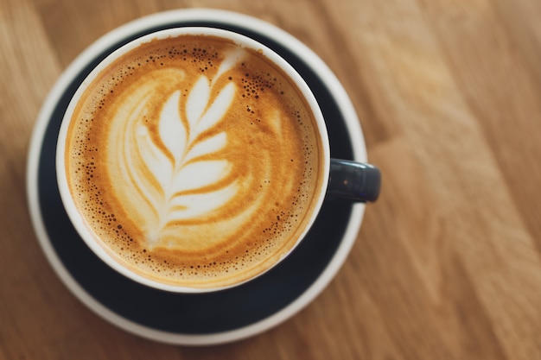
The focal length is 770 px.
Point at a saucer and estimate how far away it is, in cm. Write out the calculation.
Position in the image: (195, 306)
Opposite edges: (55, 270), (361, 138)
Size in pixels = sqrt((361 - 55)^2 + (270 - 138)^2) = 333 px
True size ≈ 14.7 cm
Depth = focal length * true size / size in pixels = 770 * 14.7 / 333 = 34.0 cm
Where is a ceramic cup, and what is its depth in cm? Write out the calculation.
Position in the image: (212, 167)
Opposite edges: (59, 151), (378, 172)
Size in pixels = sqrt((378 - 59)^2 + (172 - 151)^2) = 320 px
True size ≈ 12.6 cm
Depth = focal length * true size / size in pixels = 770 * 12.6 / 320 = 30.3 cm
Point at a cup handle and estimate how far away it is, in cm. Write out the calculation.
Position in the image: (353, 180)
Opposite edges: (330, 175), (380, 186)
Size in pixels = sqrt((380 - 330)^2 + (186 - 175)^2) = 51 px
True size ≈ 2.0 cm
Depth = focal length * true size / size in pixels = 770 * 2.0 / 51 = 30.2 cm
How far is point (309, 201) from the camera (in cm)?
30.5
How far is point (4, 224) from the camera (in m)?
0.361
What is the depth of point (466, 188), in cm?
38.2
